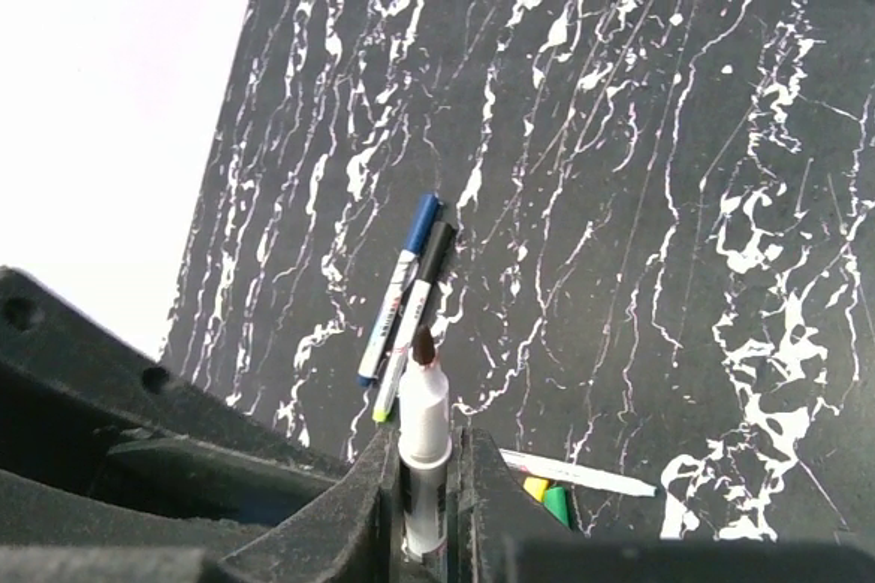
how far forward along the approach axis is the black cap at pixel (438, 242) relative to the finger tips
Approx. 258 mm.

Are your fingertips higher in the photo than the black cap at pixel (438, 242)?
No.

